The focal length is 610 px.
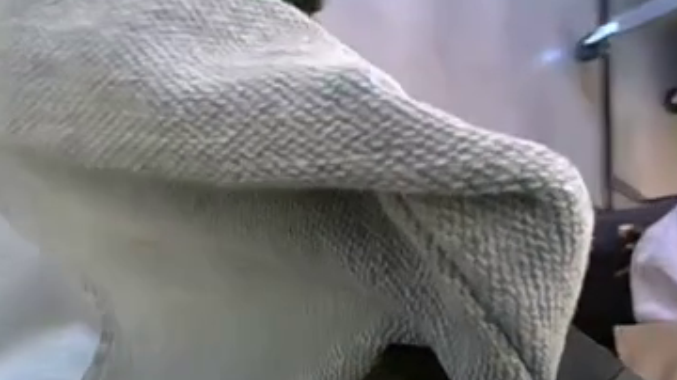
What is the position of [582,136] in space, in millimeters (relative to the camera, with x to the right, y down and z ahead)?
(866, -191, 2086)

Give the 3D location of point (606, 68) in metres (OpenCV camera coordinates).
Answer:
(1.033, -0.468, 2.256)

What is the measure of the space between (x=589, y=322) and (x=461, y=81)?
3.569 ft

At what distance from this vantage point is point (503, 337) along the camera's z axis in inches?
2.74

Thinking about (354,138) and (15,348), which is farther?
(15,348)

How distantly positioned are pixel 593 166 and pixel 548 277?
220.7 cm

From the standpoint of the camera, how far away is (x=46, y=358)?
29.6cm

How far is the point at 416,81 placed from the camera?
5.535 feet

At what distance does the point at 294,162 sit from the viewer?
78 millimetres

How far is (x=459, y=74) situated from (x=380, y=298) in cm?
178.7

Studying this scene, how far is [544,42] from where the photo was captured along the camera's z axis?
206.9 cm

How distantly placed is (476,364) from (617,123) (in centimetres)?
242.4

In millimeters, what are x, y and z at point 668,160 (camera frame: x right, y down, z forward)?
(1372, -123, 2394)

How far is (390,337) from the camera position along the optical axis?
0.270 ft

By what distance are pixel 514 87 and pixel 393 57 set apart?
496 millimetres

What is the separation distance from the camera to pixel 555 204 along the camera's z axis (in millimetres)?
68

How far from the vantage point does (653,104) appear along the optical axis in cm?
240.8

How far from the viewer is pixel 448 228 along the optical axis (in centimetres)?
7.2
